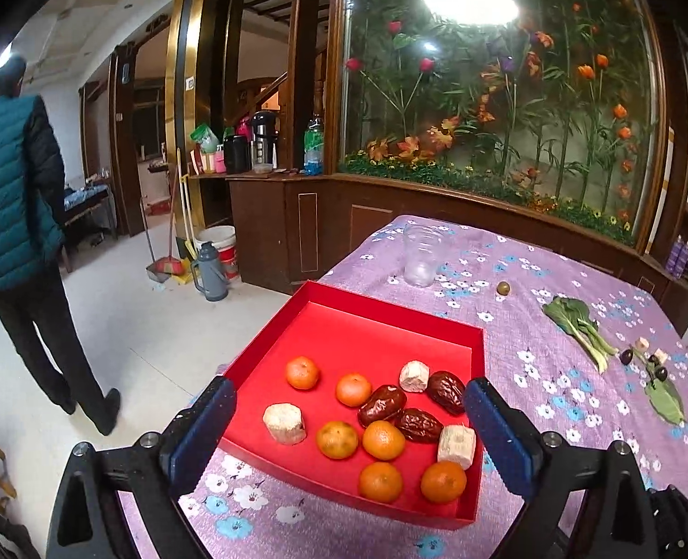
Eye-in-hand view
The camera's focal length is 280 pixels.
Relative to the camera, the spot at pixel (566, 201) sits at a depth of 108.5cm.
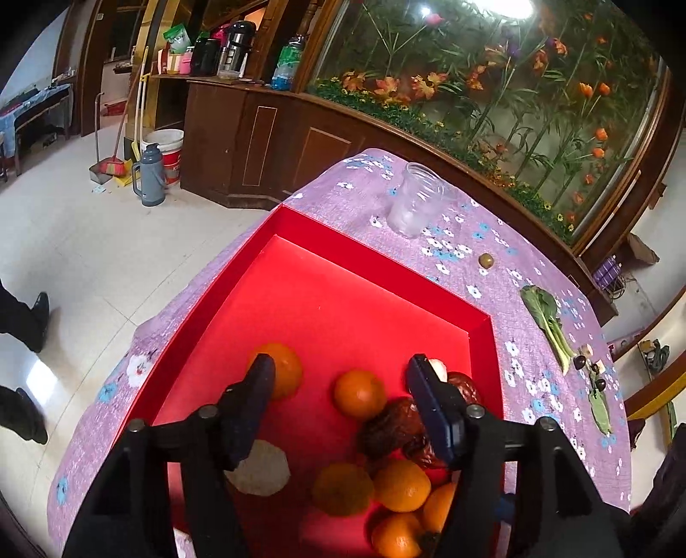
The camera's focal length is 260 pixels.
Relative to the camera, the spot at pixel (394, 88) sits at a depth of 97.0cm.
